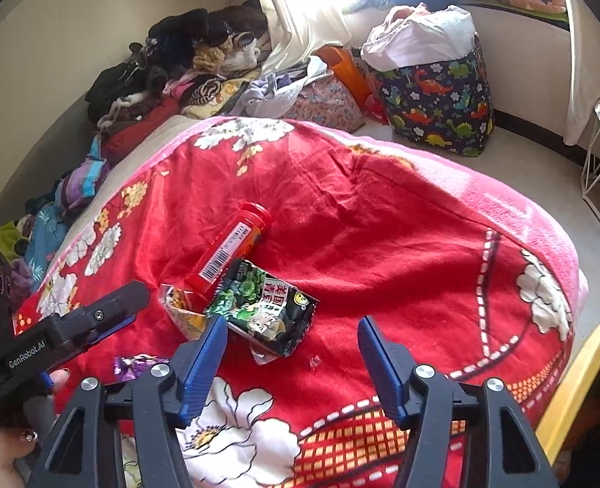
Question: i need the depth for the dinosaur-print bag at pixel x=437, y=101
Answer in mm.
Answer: 754 mm.

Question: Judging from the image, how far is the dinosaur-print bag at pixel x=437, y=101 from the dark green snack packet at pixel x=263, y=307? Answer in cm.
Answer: ~98.5 cm

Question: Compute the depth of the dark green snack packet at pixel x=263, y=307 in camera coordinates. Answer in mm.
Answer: The dark green snack packet at pixel x=263, y=307 sits about 162 mm away.

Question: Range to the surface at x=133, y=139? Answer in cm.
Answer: About 110.5 cm.

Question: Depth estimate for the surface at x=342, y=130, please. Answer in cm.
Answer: 124.2 cm, roughly.

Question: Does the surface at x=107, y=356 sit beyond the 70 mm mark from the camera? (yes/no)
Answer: Yes

